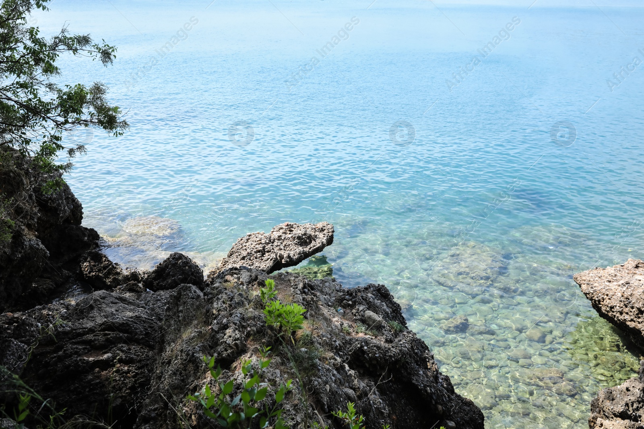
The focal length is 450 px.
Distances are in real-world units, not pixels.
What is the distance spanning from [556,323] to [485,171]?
11907 mm

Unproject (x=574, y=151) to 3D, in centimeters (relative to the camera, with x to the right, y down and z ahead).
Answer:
(1404, -348, 2478)

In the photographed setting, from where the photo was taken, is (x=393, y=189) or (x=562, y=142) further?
(x=562, y=142)

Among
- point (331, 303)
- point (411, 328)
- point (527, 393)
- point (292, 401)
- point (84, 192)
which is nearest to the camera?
point (292, 401)

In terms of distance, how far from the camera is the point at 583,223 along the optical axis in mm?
16500

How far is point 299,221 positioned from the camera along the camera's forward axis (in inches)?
656

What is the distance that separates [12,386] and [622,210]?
19752mm

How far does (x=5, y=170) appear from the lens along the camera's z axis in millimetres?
8227

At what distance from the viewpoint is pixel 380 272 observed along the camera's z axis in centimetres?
1340

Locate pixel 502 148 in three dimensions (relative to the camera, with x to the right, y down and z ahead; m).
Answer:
(10.14, -3.73, 25.08)

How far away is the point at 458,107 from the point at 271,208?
2143cm

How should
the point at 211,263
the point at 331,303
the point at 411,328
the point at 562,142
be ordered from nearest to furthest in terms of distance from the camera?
1. the point at 331,303
2. the point at 411,328
3. the point at 211,263
4. the point at 562,142

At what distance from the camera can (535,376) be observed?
945 centimetres

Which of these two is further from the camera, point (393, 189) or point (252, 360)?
point (393, 189)

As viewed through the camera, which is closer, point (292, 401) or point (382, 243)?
point (292, 401)

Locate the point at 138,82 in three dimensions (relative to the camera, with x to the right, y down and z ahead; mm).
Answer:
(-15646, -11242, 38031)

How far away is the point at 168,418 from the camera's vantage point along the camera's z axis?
4066 millimetres

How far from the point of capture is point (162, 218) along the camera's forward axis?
16.5 meters

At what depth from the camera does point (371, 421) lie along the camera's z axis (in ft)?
16.0

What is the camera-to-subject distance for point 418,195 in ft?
63.2

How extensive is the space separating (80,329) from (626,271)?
10.7 metres

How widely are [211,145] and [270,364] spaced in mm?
21747

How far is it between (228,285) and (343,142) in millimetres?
19946
